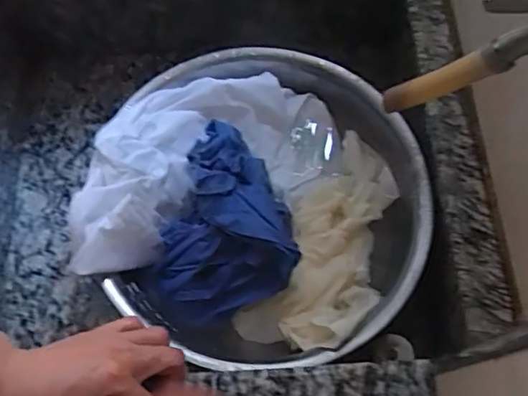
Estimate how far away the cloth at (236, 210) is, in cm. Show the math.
Endpoints: (218, 120), (218, 320)
True size ≈ 21.0 cm
Size in pixels = 320 - 120 = 200 px
Focal length ≈ 560 px
Distance from the camera = focal length × true size / size in pixels = 560 × 21.0 / 200 = 58.8 cm
